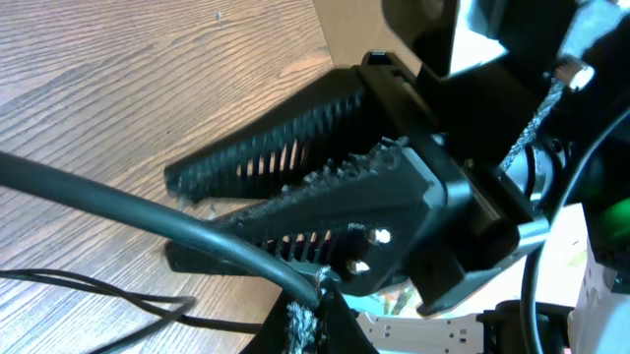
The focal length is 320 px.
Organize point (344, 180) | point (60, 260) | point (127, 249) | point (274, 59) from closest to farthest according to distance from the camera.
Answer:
point (344, 180), point (60, 260), point (127, 249), point (274, 59)

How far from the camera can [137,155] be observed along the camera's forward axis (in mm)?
389

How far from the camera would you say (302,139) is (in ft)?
0.398

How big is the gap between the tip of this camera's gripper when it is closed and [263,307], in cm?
50.8

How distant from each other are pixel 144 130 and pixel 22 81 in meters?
0.121

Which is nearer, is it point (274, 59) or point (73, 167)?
point (73, 167)

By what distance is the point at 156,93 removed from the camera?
0.416 m

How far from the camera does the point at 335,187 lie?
0.094 meters

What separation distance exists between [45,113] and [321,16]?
25.76 inches

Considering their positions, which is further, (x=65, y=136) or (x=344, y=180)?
(x=65, y=136)

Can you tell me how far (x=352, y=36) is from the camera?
79.6 cm

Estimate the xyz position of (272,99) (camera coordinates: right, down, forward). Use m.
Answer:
(-0.085, -0.151, 0.621)

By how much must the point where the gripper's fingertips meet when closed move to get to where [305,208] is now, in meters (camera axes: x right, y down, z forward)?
(-0.002, -0.025, -0.002)

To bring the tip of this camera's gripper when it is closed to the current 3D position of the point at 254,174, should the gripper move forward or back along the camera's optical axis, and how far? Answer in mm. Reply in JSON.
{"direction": "forward", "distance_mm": 30}

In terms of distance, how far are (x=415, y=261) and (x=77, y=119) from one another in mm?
373

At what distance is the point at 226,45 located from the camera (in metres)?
0.529

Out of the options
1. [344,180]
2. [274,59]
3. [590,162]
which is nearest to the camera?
[344,180]

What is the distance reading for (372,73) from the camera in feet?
0.418

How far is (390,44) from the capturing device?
2.533 ft

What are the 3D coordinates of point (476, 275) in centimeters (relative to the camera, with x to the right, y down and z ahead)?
(5.4, 3.3, 10.8)

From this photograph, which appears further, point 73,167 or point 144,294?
point 144,294

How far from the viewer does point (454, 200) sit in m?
0.094

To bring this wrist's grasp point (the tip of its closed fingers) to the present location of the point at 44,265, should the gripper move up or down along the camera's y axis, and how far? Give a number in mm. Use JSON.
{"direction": "down", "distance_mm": 51}

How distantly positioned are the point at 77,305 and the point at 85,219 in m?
0.087

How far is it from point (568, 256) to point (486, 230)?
100.5 centimetres

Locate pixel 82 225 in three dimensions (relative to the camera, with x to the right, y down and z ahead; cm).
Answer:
(-24.6, 5.1, 33.4)

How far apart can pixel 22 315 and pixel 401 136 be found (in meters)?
0.374
